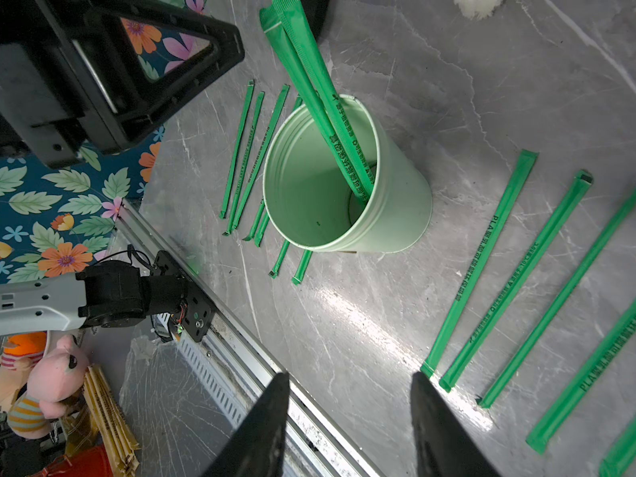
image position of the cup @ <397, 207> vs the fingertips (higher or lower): higher
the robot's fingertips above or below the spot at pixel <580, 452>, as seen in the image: above
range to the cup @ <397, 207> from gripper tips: 5.6 inches
